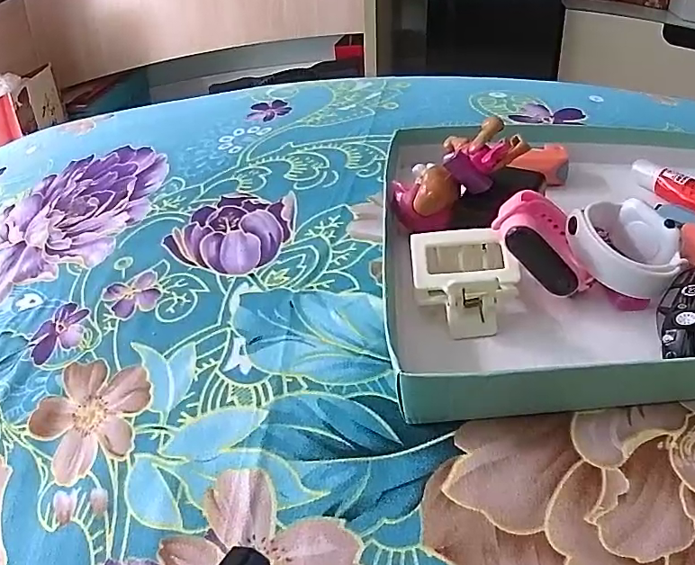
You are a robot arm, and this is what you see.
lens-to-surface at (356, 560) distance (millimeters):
180
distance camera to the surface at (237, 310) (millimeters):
297
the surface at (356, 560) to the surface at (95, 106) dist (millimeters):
1738
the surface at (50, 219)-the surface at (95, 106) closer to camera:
surface at (50, 219)
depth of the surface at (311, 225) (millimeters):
354
